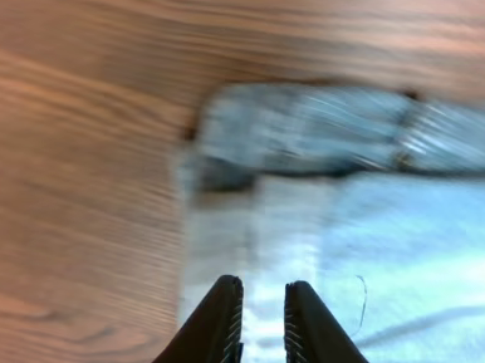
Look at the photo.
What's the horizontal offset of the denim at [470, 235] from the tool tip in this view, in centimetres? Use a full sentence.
Measured sideways from the fingers, the position of the denim at [470, 235] is 11.2cm to the right.
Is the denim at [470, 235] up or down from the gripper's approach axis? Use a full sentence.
In the gripper's frame, pointing straight at the denim at [470, 235] requires the gripper to move down.
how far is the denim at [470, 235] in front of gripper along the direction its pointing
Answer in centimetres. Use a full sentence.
The gripper's remaining advance to be level with the denim at [470, 235] is 10.9cm.
